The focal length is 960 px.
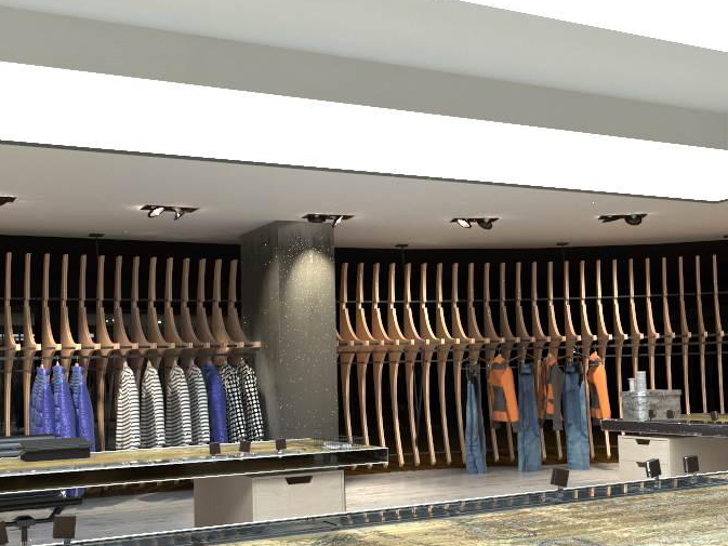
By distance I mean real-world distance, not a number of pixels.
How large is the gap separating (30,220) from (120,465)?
16.8ft

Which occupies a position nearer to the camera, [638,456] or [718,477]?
[718,477]

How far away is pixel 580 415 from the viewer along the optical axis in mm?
11047

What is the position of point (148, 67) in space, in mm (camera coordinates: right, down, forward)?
(-958, -916, 4354)

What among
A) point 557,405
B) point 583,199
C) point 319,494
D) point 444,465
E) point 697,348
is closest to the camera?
point 319,494

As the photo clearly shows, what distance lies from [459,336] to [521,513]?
28.3 feet

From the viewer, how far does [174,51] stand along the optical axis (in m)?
4.41

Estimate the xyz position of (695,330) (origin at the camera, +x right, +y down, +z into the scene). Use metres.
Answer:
(7.83, 1.35, 22.35)

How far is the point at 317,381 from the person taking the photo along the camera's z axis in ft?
32.4

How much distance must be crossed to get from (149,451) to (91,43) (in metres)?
2.74

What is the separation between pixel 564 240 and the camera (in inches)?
471

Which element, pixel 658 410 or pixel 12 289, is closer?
pixel 658 410

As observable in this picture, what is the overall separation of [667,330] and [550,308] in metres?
1.45

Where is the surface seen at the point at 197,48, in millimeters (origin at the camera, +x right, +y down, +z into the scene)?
(-761, -1030, 4465)

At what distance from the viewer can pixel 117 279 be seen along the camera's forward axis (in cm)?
1038

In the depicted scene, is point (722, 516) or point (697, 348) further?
point (697, 348)

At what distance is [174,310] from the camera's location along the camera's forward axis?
17.6m

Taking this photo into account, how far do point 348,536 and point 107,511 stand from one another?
6.67 metres

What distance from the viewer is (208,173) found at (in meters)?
7.54

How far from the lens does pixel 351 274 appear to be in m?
16.7

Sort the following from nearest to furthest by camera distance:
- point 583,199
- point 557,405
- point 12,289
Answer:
point 583,199
point 557,405
point 12,289

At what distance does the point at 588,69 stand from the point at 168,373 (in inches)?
267

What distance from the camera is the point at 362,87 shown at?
4.83 m
